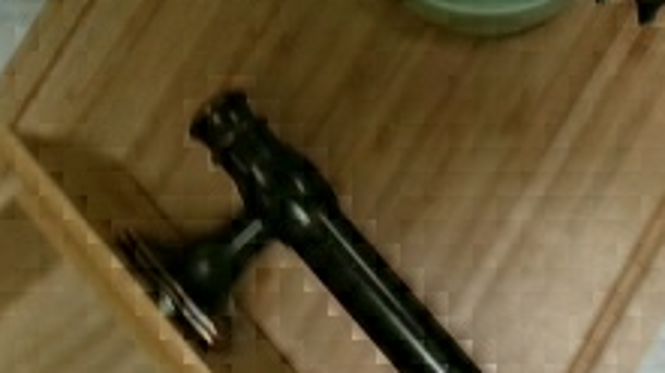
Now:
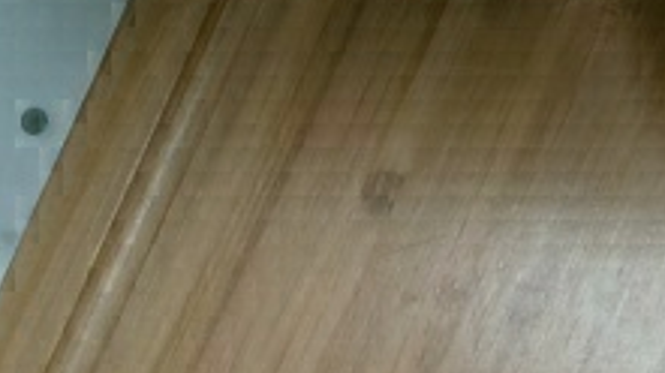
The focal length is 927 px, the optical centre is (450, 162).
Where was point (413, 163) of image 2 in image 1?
out of view
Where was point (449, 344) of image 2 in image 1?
[247, 55]
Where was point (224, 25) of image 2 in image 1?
out of view
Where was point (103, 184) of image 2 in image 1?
out of view
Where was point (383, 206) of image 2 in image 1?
out of view
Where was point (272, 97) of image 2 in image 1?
out of view
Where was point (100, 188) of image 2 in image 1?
out of view
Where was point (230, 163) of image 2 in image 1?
out of view
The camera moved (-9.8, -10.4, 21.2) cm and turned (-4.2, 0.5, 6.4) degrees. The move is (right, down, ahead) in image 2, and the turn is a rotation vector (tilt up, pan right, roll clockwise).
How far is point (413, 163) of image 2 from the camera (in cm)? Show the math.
Same point in image 1: out of view, so can't triangulate
Estimated depth ≈ 19.0 cm
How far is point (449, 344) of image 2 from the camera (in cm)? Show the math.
Same point in image 1: (247, 55)
Lens distortion: small
With the camera's turn undone = (247, 55) rotated by (4.2, -0.5, -6.4) degrees = (222, 9)
Shift in y = 9 − 344 = -335 px
Pixels from centre = 9 − 162 = -153 px
Depth = (focal length × move down − pixels from centre × move ahead) ÷ shift = (927 × (-10.4) − (-153) × 21.2) ÷ (-335) = (-9640.8 − (-3243.6)) ÷ (-335) = -6397.2 ÷ (-335) = 19.1 cm
